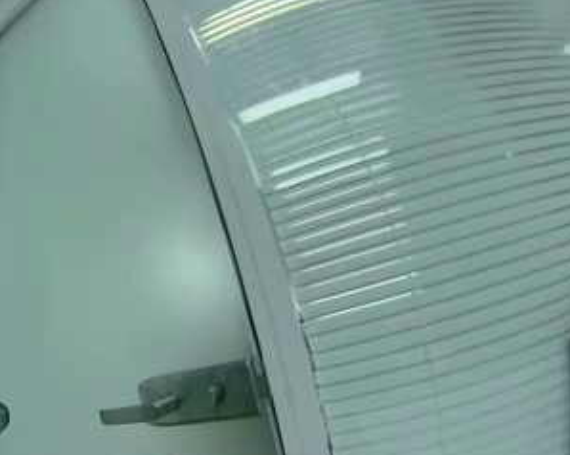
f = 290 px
I want to know how far the surface at column 90, row 434 is from the camera. 30.8 centimeters
Which sits further from the lens, the surface at column 305, row 71 or the surface at column 31, row 85? The surface at column 31, row 85
Distance of the surface at column 305, row 71 relative to the surface at column 150, row 270? 36.8 centimeters
From the camera, how far is the surface at column 184, row 264? 37.8 centimeters
Let me know the depth of the surface at column 153, row 144. 43.5 centimeters
At what distance from the camera does the surface at column 155, row 232 appear? 39.4 centimeters
